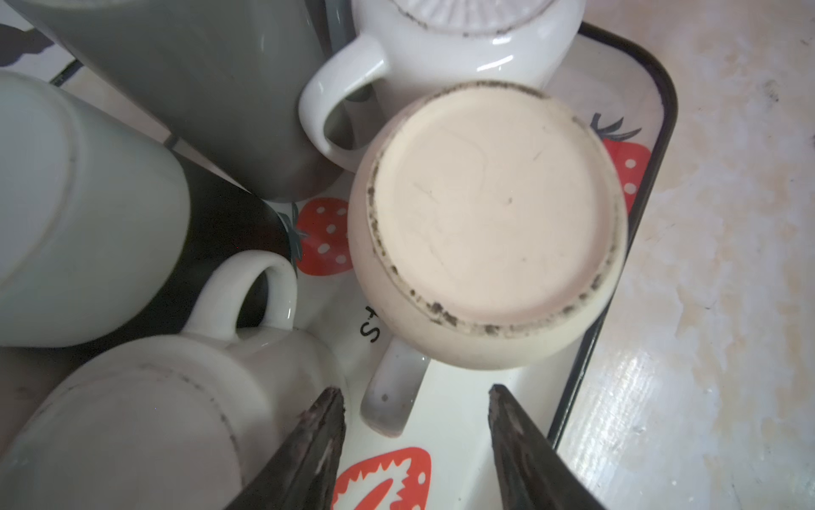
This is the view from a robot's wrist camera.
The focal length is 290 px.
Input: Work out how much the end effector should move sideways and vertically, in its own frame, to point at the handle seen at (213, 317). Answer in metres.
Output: Left: 0.066 m and up: 0.024 m
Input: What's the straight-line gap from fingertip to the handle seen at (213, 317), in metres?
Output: Around 0.071 m
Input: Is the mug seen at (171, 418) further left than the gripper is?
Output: Yes
